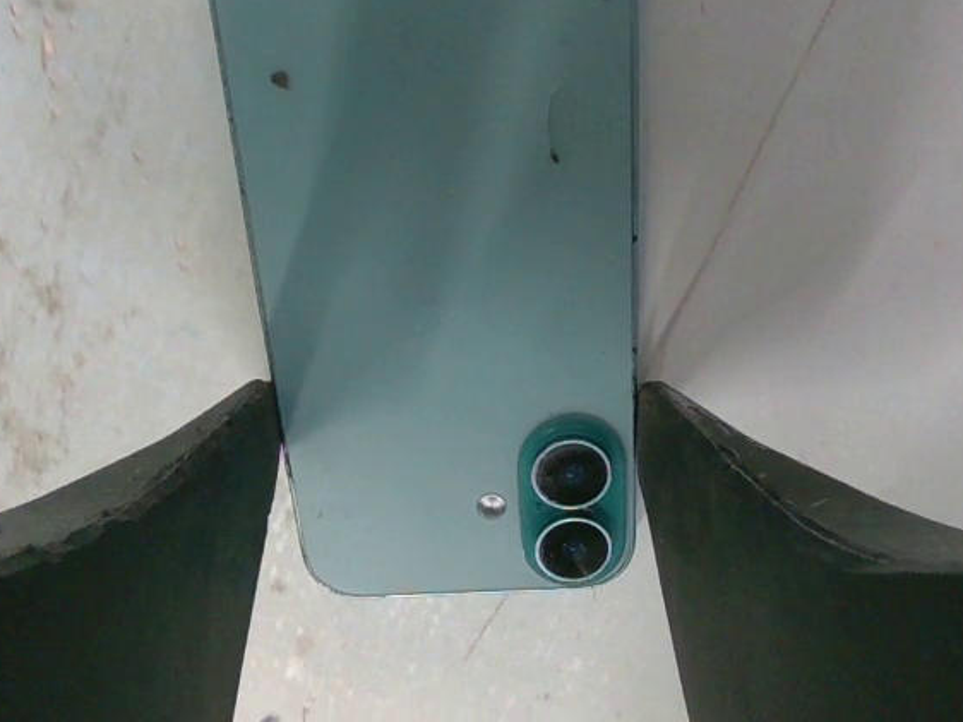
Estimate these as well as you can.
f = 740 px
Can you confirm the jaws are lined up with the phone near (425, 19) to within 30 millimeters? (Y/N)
N
